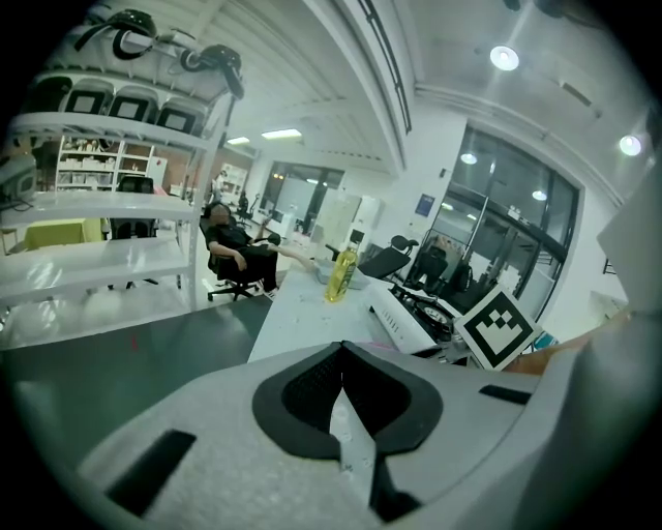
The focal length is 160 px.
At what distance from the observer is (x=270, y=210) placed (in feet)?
15.70

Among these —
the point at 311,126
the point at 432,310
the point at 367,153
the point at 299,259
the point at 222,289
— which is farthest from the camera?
the point at 367,153

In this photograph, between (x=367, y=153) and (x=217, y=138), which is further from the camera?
(x=367, y=153)

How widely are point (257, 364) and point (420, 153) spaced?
13.683 feet

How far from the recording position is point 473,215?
264.2 centimetres

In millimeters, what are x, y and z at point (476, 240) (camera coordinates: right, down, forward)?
(2938, -539, 2673)

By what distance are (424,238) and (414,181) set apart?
4.136 feet

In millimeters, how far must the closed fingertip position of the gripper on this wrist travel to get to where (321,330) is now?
210

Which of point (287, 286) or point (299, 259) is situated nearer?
point (287, 286)

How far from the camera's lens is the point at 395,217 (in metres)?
3.20

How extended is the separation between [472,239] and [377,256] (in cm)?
270.9

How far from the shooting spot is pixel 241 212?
4143mm

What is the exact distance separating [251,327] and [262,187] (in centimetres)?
482.2

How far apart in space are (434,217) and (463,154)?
70.97 inches

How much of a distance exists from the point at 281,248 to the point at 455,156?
13.375 feet

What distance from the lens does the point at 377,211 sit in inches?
121.52

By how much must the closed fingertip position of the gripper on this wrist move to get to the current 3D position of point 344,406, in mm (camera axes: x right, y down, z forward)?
(2, 135, 59)

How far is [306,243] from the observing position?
4062 millimetres

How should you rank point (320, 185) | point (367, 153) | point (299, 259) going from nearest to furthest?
point (299, 259)
point (367, 153)
point (320, 185)

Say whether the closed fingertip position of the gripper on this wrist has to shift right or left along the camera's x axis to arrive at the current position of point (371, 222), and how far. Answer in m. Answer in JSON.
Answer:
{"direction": "right", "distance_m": 0.696}

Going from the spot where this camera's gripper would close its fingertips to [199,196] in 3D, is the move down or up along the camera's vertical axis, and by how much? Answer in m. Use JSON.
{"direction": "up", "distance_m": 0.458}

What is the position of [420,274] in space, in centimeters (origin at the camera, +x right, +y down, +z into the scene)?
(147.2, 15.7, 260.7)

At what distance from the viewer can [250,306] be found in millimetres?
1343

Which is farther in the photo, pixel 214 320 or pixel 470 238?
pixel 470 238

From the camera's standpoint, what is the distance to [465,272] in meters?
2.60

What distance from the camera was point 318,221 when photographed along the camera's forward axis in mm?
3599

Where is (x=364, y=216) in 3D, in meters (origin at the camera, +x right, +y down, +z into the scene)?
(0.564, -1.035, 3.188)
